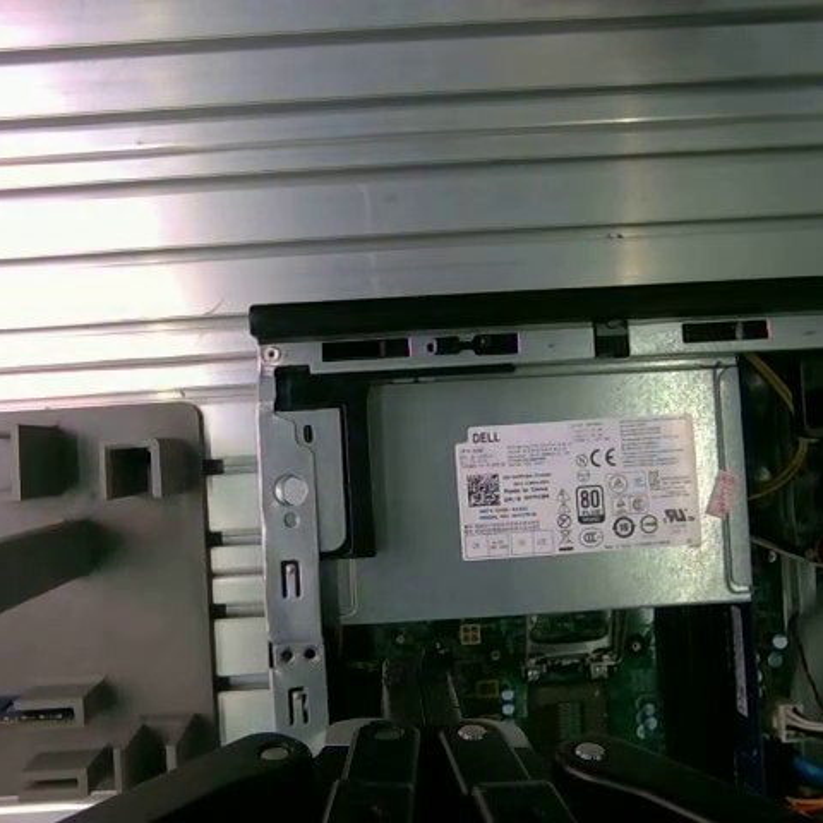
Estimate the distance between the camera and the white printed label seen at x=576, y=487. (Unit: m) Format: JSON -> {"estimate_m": 0.218}
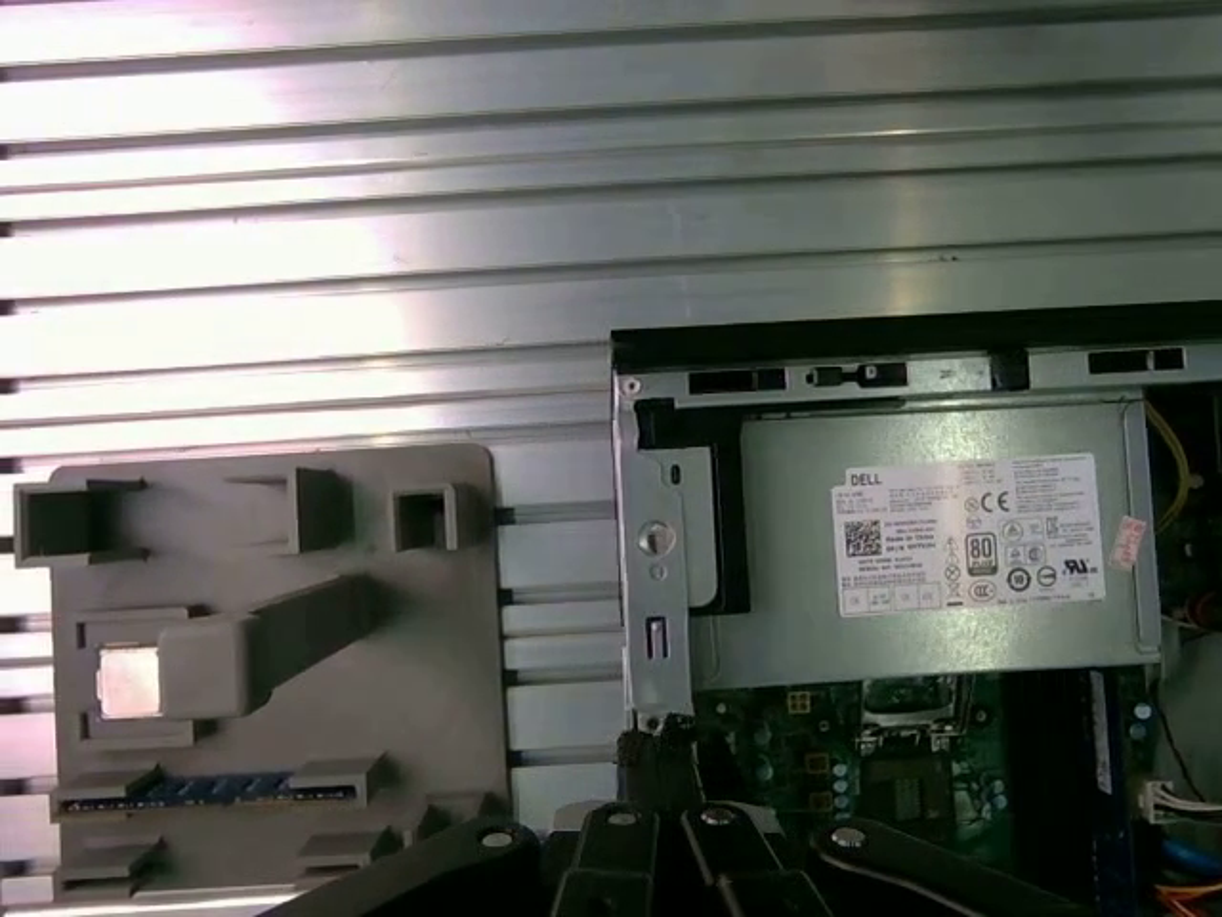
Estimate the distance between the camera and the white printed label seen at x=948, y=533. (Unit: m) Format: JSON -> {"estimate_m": 0.217}
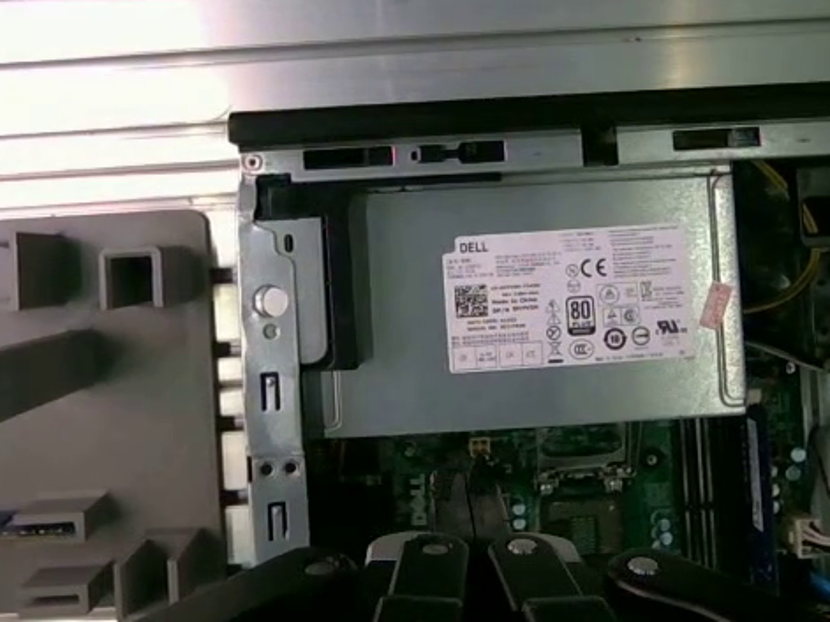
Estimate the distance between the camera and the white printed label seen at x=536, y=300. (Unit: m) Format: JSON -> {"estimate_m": 0.220}
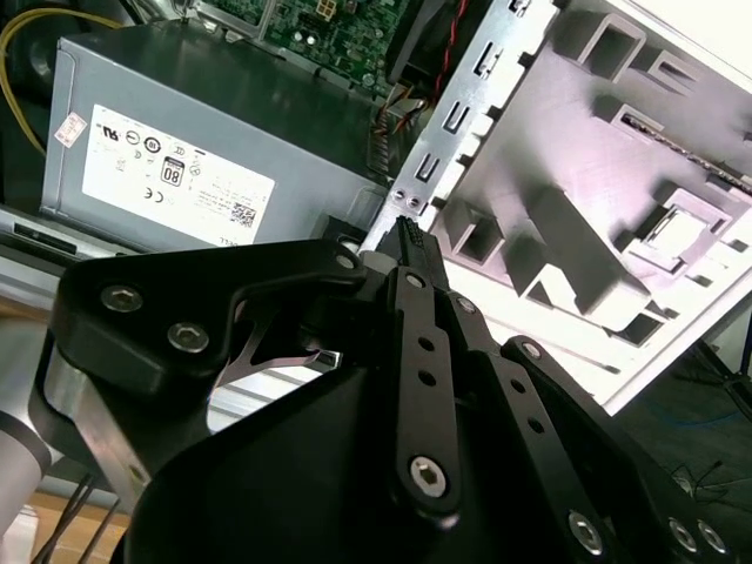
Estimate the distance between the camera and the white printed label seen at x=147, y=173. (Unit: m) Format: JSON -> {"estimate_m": 0.202}
